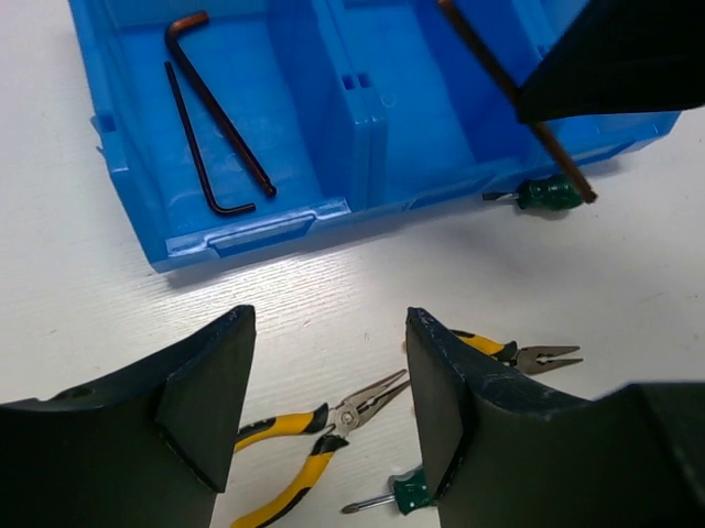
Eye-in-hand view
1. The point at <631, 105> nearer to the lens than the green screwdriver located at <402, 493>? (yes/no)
Yes
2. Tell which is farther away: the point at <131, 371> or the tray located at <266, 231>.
tray located at <266, 231>
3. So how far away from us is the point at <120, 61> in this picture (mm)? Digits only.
326
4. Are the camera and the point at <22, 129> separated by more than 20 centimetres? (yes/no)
Yes
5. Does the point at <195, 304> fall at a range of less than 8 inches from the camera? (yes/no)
No
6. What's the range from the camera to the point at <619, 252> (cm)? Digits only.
42.0
